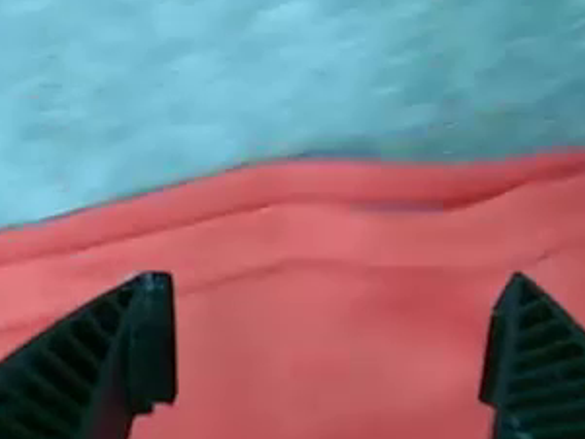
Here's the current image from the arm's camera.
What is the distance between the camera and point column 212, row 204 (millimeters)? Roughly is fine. Point column 212, row 204 appears at a camera distance of 214 mm.
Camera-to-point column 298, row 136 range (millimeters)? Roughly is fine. The picture puts point column 298, row 136 at a depth of 211 mm.
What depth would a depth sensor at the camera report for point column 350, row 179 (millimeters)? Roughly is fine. The distance from the camera to point column 350, row 179 comes out to 213 mm.
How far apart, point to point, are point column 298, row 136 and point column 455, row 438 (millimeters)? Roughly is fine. The vector from point column 298, row 136 to point column 455, row 438 has a length of 94 mm.
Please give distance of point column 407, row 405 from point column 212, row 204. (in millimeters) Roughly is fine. Measured point to point, point column 407, row 405 and point column 212, row 204 are 76 mm apart.
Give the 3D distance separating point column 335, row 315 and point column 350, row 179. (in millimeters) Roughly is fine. Taking depth into account, point column 335, row 315 and point column 350, row 179 are 37 mm apart.
